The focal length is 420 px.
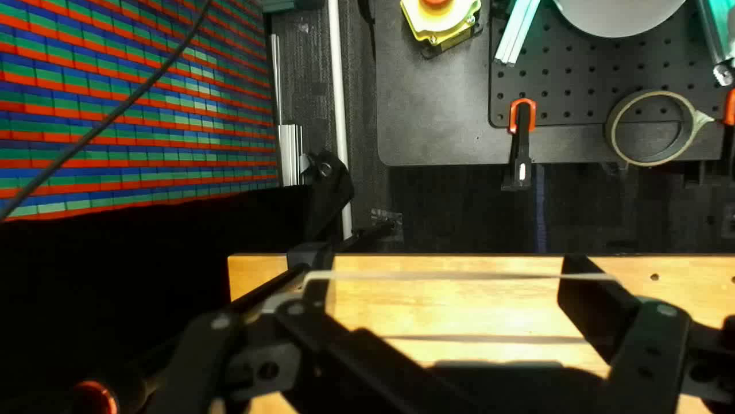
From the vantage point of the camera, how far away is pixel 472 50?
0.53 meters

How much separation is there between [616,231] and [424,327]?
1.10m

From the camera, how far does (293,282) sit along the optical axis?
545mm

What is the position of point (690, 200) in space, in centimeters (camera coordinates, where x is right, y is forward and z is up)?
(100.8, 132.5, 2.6)

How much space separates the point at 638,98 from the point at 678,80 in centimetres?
5.1

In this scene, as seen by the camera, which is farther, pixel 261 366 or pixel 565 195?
pixel 565 195

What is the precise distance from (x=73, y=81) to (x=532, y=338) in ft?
2.63

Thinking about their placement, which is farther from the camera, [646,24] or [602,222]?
[602,222]

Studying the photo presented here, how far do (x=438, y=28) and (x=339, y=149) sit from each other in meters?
1.07

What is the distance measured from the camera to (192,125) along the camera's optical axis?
1.03m

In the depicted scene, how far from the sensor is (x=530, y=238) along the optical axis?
57.06 inches

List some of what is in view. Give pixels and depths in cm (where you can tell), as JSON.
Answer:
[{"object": "red button", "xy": [439, 23], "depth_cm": 49.2}, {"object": "black bench", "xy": [430, 115], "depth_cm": 55.4}, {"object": "tape roll", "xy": [614, 123], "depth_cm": 48.8}, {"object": "pale rubber band", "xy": [445, 276]}]

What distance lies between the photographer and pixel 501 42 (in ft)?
1.66

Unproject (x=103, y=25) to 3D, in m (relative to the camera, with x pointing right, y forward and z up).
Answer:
(-0.476, 0.755, 0.329)

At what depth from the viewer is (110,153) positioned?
0.77 metres

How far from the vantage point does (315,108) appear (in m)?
1.56

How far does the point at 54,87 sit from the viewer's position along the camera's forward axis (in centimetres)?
65.4
